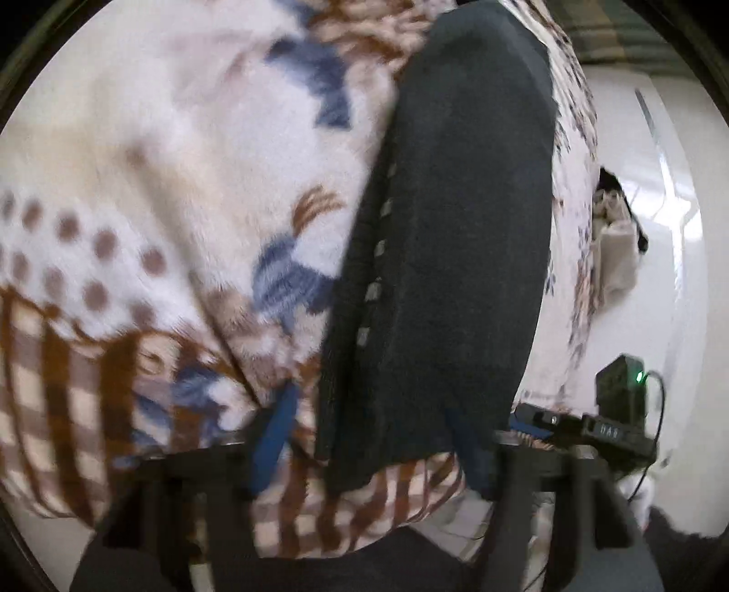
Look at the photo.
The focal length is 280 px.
Query: How far does the point at (447, 270) lie from the point of view of this shot, in mm? Tell me briefly.
Result: The point at (447, 270) is at a depth of 151 mm.
Query: what is distance between the fleece blanket seen at (182, 160) and the dark charcoal garment seen at (456, 237)
Answer in mm. Use a full sentence.
Result: The straight-line distance between the fleece blanket seen at (182, 160) and the dark charcoal garment seen at (456, 237) is 141 mm.
Query: Tell me the distance from the viewpoint to the fleece blanket seen at (182, 160). Answer in mm. Use a full sentence.
Result: In camera coordinates, the fleece blanket seen at (182, 160) has a depth of 71 mm.
Query: Say the depth of the dark charcoal garment seen at (456, 237). Answer in mm. Use a full sentence.
Result: Along the camera's viewing axis, the dark charcoal garment seen at (456, 237) is 152 mm out.
Query: How far is the point at (544, 393) from me, looking through this camera, in mm? Use a full sentence.
Result: In camera coordinates, the point at (544, 393) has a depth of 375 mm.
Query: Depth of the point at (230, 185) from the viewer, in mm? Use a full sentence.
Result: The distance between the lens and the point at (230, 185) is 85 mm.
